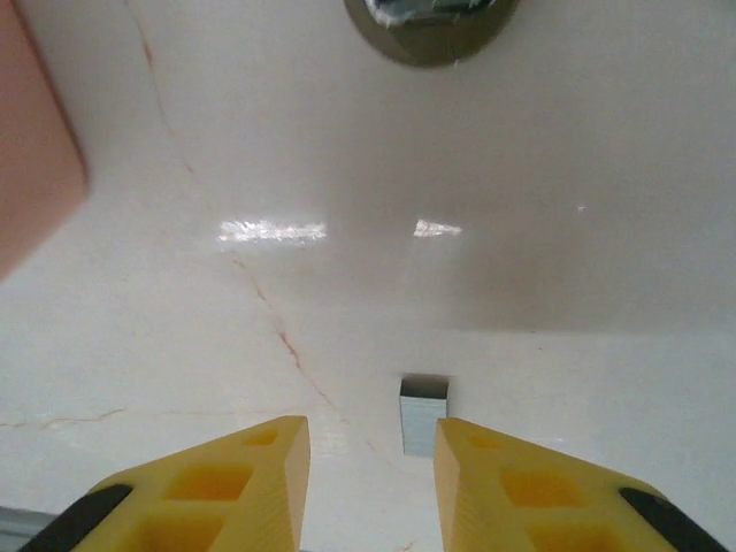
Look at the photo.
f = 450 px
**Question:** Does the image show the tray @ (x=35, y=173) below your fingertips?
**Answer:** No.

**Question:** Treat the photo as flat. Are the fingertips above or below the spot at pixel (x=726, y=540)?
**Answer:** Above.

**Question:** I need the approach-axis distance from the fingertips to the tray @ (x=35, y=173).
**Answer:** About 1.7 cm.

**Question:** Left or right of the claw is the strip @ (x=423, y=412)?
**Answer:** Right.

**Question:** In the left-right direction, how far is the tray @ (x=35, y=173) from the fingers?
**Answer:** Left by 6.5 cm.

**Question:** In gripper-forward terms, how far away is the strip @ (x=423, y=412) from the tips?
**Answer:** About 2.4 cm.

